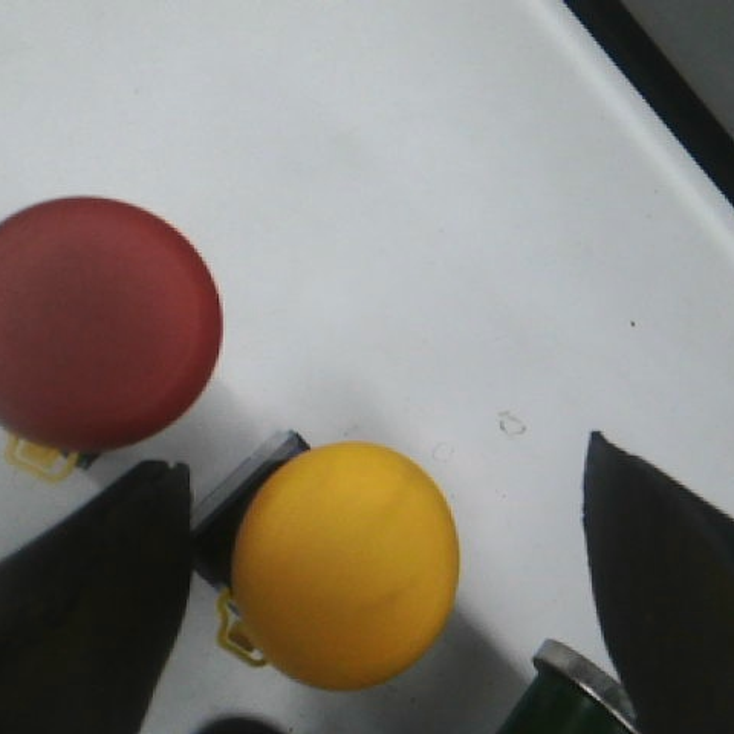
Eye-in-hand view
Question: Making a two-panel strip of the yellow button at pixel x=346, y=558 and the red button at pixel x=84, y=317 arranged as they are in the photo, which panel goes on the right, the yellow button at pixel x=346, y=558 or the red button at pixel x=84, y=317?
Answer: the yellow button

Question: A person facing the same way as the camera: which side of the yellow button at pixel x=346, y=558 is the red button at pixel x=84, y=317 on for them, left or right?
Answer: left

